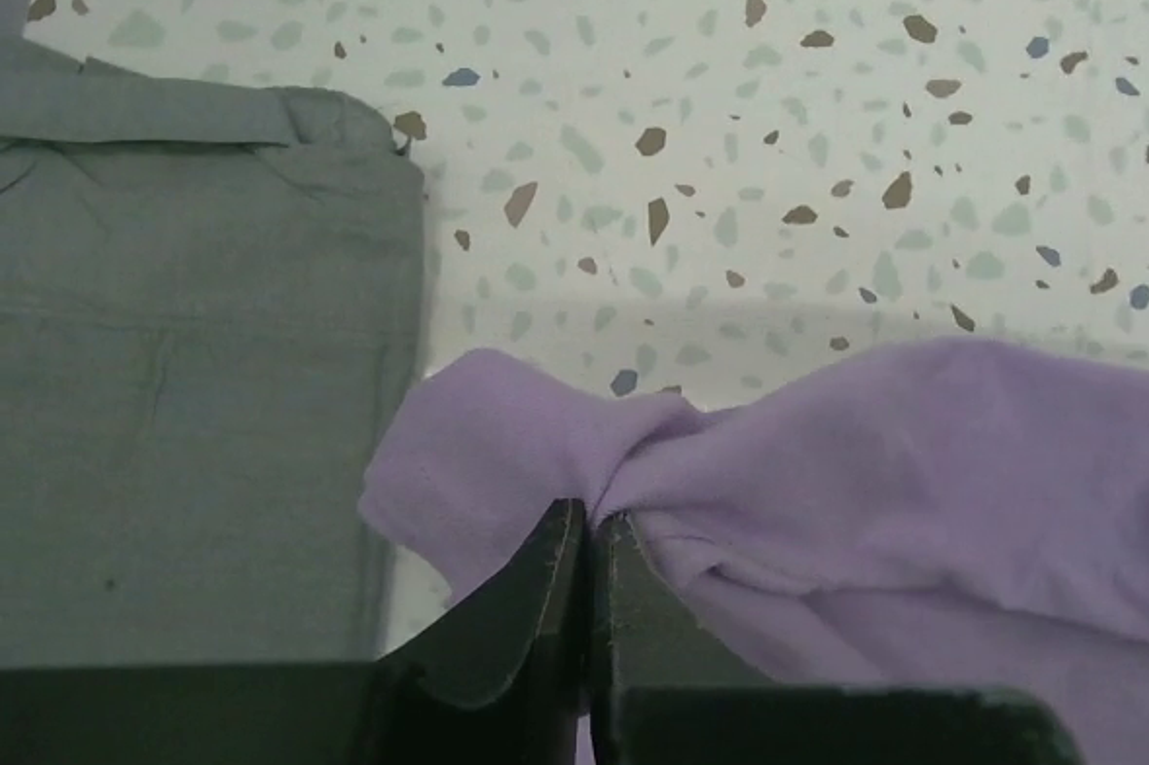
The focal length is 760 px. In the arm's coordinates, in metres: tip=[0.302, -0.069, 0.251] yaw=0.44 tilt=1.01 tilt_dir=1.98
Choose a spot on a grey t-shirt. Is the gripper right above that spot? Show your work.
Grey t-shirt: at (195, 370)
Where the gripper would land: (592, 524)
Offset right in the picture: about -0.191 m
Offset up in the picture: about 0.072 m
Picture right, in the arm's axes = (cos(yaw), sin(yaw)) = (cos(0.44), sin(0.44)) = (0.905, 0.426)
Picture up, in the arm's axes = (-sin(yaw), cos(yaw)) = (-0.426, 0.905)
Move = offset right * picture right + offset up * picture up = -0.191 * (0.905, 0.426) + 0.072 * (-0.426, 0.905) = (-0.204, -0.016) m
New position = tip + move = (0.302, -0.069) + (-0.204, -0.016) = (0.098, -0.085) m
Length of the move = sqrt((-0.204)^2 + (-0.016)^2) = 0.205 m
Lined up (within 0.02 m)? 0.205 >= 0.02, so no
